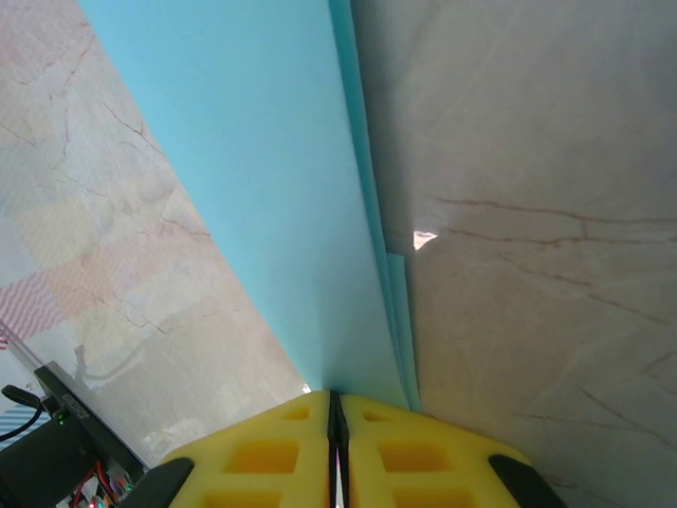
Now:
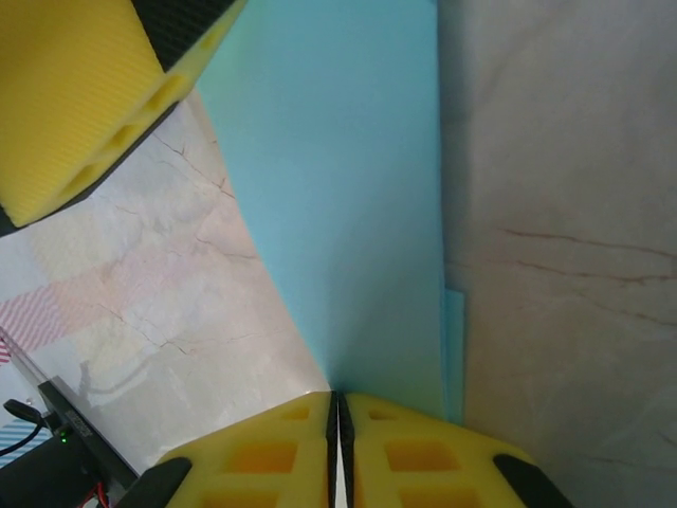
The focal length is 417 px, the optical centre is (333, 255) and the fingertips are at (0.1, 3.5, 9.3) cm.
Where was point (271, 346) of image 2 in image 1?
[238, 321]
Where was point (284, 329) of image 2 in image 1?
[247, 305]
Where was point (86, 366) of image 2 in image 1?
[80, 351]
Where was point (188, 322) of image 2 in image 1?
[163, 301]
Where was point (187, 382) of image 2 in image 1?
[169, 361]
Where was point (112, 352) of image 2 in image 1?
[98, 335]
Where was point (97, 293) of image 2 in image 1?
[79, 277]
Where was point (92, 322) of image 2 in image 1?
[78, 306]
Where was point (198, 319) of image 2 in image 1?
[172, 298]
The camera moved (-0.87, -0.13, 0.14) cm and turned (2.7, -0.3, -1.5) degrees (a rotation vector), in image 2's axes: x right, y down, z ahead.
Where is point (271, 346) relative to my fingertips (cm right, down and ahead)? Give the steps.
Same point in image 1: (238, 321)
Lens distortion: small
Corrected for the turn = (238, 321) rotated by (-2.7, 0.3, 1.5) degrees = (238, 339)
Disparity in x = 238 - 271 = -33 px
Pixels from centre = 238 - 333 = -95 px
Depth = (focal length * move right - pixels from centre * move ahead) / disparity = (417 * (-0.87) - (-95) * 0.14) / (-33) = (-362.79 - (-13.3)) / (-33) = -349.49 / (-33) = 10.6 cm
Right of the camera = (x - centre x) * depth / focal length = (271 - 333) * 10.6 / 417 = -1.6 cm
Down from the camera = (y - centre y) * depth / focal length = (346 - 255) * 10.6 / 417 = 2.3 cm
Offset = (right, down, depth) - fingertips = (-1.6, 2.3, 10.6) - (0.1, 3.5, 9.3) = (-1.7, -1.2, 1.3) cm
Between the fingers? no
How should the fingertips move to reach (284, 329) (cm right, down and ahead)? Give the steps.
Same point in image 1: (247, 305)
Lens distortion: small
Corrected for the turn = (247, 305) rotated by (-2.7, 0.3, 1.5) degrees = (247, 323)
Disparity in x = 247 - 284 = -37 px
Pixels from centre = 247 - 333 = -86 px
Depth = (focal length * move right - pixels from centre * move ahead) / disparity = (417 * (-0.87) - (-86) * 0.14) / (-37) = (-362.79 - (-12.04)) / (-37) = -350.75 / (-37) = 9.5 cm
Right of the camera = (x - centre x) * depth / focal length = (284 - 333) * 9.5 / 417 = -1.1 cm
Down from the camera = (y - centre y) * depth / focal length = (329 - 255) * 9.5 / 417 = 1.7 cm
Offset = (right, down, depth) - fingertips = (-1.1, 1.7, 9.5) - (0.1, 3.5, 9.3) = (-1.2, -1.8, 0.2) cm
Between the fingers? maybe
